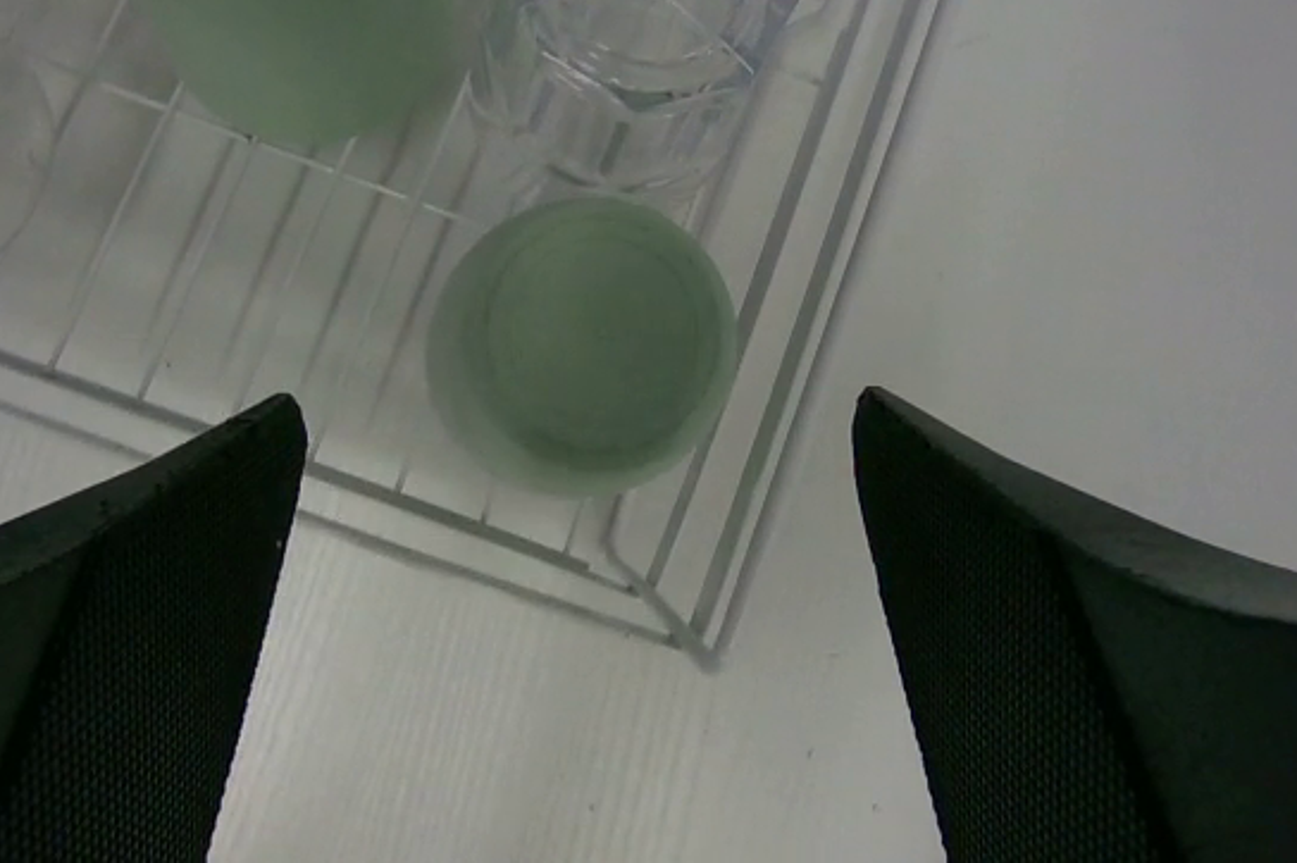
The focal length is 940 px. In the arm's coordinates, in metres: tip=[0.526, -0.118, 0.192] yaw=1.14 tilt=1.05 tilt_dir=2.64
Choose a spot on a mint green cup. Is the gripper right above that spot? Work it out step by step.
Mint green cup: at (580, 368)
Spot straight below the gripper: (552, 418)
Gap right in the image: about 0.004 m
Gap up in the image: about 0.010 m
Image right, in the arm's axes = (cos(yaw), sin(yaw)) = (cos(1.14), sin(1.14)) = (0.418, 0.909)
Image up, in the arm's axes = (-sin(yaw), cos(yaw)) = (-0.909, 0.418)
Move = gap right * image right + gap up * image up = 0.004 * (0.418, 0.909) + 0.010 * (-0.909, 0.418) = (-0.007, 0.008) m
Goal = tip + move = (0.526, -0.118) + (-0.007, 0.008) = (0.519, -0.110) m
Distance to move = sqrt((-0.007)^2 + 0.008^2) = 0.011 m
Lined up (within 0.02 m)? 0.011 < 0.02, so yes
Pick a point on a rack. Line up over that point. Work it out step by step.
Rack: at (199, 268)
Spot straight below the gripper: (552, 418)
Gap right in the image: about -0.107 m
Gap up in the image: about 0.056 m
Image right, in the arm's axes = (cos(yaw), sin(yaw)) = (cos(1.14), sin(1.14)) = (0.418, 0.909)
Image up, in the arm's axes = (-sin(yaw), cos(yaw)) = (-0.909, 0.418)
Move = gap right * image right + gap up * image up = -0.107 * (0.418, 0.909) + 0.056 * (-0.909, 0.418) = (-0.096, -0.074) m
Goal = tip + move = (0.526, -0.118) + (-0.096, -0.074) = (0.430, -0.192) m
Distance to move = sqrt((-0.096)^2 + (-0.074)^2) = 0.121 m
Lined up already (within 0.02 m)? 0.121 >= 0.02, so no
